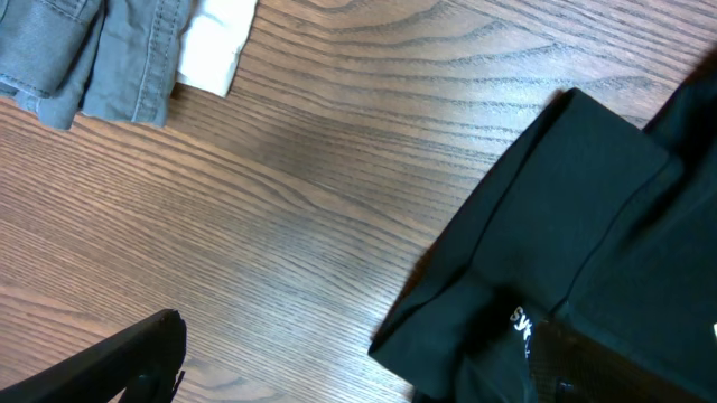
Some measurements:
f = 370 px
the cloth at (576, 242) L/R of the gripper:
right
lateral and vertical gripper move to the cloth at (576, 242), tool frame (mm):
right: 125 / down: 40
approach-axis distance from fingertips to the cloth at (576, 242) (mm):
106
